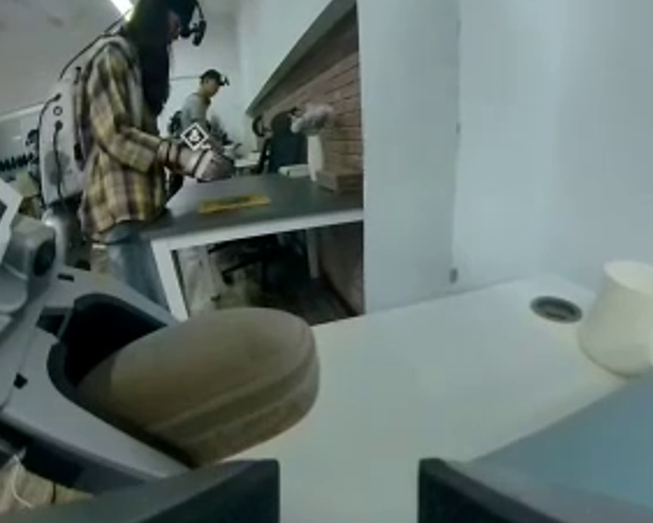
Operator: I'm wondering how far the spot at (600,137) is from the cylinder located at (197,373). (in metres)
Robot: 0.571 m
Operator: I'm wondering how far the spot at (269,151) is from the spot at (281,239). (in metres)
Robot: 0.710 m
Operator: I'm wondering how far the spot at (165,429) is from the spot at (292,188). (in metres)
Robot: 1.461 m
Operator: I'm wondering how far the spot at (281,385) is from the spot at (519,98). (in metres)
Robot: 0.536 m
